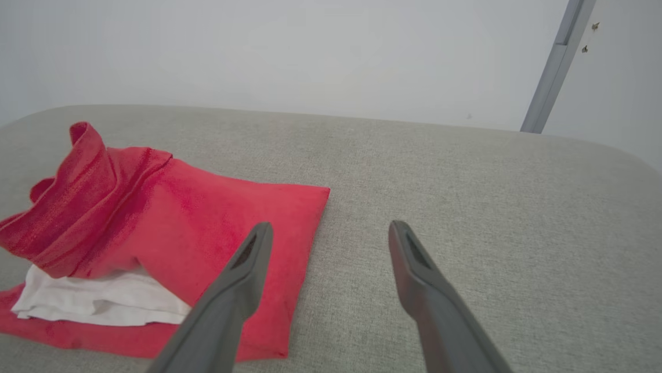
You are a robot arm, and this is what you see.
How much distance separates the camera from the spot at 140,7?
Close to 22.6 in.
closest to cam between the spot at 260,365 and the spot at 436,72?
The spot at 260,365 sits closer.
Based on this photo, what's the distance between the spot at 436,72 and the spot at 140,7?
Approximately 24.7 in.
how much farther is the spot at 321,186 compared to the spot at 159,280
5.0 in, approximately.
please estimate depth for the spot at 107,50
Depth: 25.5 in.
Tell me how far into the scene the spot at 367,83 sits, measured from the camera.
Estimated at 23.2 in.
